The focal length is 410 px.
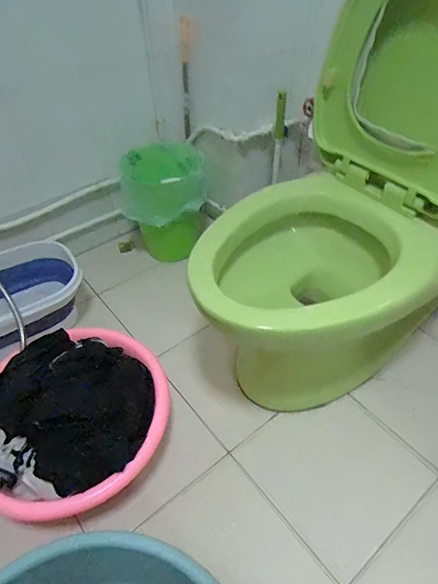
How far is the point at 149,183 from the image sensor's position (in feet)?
4.039

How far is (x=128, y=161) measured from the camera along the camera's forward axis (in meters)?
1.141

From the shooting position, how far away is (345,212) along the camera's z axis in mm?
812

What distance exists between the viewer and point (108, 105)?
1.068 m

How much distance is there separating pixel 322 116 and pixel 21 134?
27.30 inches

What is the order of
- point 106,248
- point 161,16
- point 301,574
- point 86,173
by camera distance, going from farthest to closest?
point 106,248 → point 86,173 → point 161,16 → point 301,574

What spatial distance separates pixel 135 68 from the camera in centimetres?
105.5

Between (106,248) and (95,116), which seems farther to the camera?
(106,248)

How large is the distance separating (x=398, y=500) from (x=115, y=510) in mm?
538

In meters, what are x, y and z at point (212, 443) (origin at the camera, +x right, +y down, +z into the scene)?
(-0.013, 0.321, 0.865)

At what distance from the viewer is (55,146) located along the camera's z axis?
1049 millimetres

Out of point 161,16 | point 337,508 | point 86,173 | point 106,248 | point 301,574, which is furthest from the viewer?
point 106,248

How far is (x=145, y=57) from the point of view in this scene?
3.480 feet

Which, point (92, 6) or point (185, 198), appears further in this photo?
point (185, 198)

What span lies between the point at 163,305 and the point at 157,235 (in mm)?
262

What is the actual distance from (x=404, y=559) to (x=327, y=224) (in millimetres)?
627

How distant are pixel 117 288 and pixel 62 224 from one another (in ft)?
0.892

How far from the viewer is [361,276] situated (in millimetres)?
877

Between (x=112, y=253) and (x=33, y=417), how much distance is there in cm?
72.2

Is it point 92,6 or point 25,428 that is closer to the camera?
point 25,428

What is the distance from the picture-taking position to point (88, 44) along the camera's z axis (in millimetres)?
884

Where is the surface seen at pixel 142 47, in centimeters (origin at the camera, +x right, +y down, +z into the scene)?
(-19.4, -62.2, 103.8)

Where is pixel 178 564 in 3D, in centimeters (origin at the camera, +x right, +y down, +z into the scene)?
(-5.5, 37.1, 55.5)
